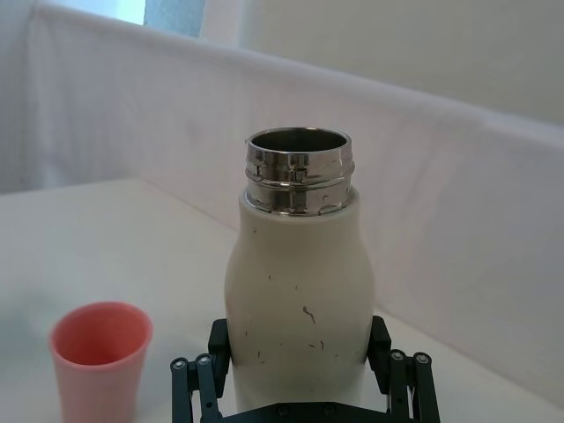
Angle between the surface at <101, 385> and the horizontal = 83°
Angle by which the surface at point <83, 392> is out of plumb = 7°
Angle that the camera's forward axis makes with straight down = 69°
